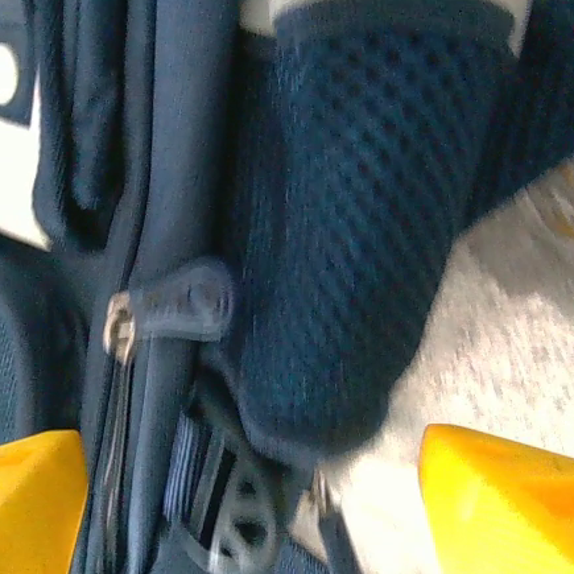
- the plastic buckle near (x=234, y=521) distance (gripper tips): 0.016 m
